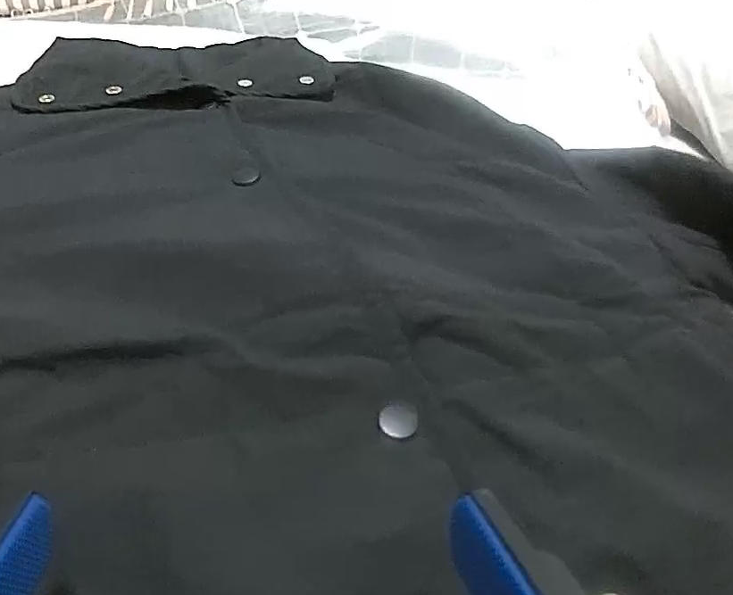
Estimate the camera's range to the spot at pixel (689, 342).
around 269 millimeters

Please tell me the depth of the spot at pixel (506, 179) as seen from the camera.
around 355 millimeters

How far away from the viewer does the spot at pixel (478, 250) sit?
around 280 millimeters

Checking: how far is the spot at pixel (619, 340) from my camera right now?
around 253 millimeters

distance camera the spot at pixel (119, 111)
around 310 millimeters

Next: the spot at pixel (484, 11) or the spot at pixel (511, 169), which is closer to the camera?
the spot at pixel (511, 169)

